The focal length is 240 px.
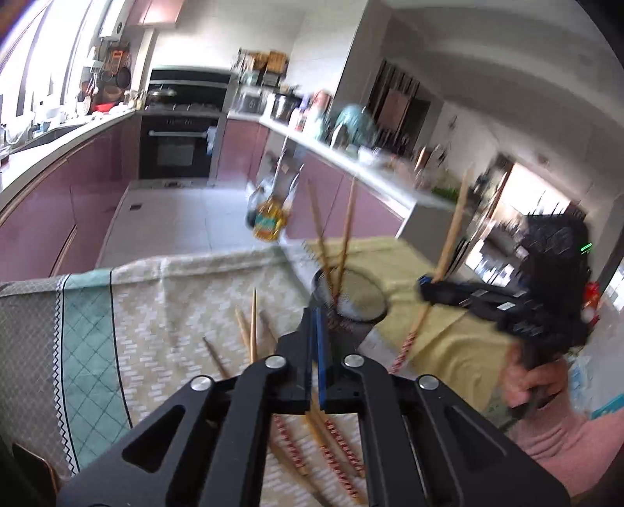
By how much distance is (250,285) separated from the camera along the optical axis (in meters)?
0.339

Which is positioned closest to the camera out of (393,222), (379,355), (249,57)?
(379,355)

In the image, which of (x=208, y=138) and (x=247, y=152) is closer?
(x=208, y=138)

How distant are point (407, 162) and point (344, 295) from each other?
1026 mm

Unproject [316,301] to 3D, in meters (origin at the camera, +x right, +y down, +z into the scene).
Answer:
(0.003, 0.050, 0.242)

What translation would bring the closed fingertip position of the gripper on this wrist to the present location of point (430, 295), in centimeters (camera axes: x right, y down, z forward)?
(8.9, -0.2, 3.6)

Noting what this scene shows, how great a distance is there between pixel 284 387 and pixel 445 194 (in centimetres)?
120.3

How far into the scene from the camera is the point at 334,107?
1.601 m

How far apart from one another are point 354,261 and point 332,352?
0.398 meters

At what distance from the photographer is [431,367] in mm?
298

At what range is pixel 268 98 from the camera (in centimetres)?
206.0

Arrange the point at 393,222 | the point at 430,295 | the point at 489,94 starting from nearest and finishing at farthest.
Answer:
the point at 430,295 → the point at 393,222 → the point at 489,94

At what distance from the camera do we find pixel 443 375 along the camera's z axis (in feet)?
0.937

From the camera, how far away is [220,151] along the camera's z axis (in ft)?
6.683

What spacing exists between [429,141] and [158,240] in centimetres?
471.2

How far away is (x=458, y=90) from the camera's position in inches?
109.48

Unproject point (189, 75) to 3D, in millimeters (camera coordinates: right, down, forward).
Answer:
(-1233, -1764, 1665)

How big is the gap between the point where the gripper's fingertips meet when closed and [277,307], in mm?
204

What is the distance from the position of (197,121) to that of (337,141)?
1356mm

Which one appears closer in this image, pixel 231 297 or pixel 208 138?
pixel 231 297

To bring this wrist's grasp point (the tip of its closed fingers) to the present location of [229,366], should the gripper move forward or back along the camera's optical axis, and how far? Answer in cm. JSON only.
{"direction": "forward", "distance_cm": 9.9}

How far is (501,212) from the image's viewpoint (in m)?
4.099

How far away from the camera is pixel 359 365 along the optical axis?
0.075 meters

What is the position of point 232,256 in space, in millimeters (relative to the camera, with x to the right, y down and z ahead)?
(-125, 6, 358)

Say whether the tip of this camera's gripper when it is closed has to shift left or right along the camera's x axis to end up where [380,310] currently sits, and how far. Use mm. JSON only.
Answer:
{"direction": "right", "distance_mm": 72}

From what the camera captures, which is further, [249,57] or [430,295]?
[249,57]

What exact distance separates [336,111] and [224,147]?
1100 mm
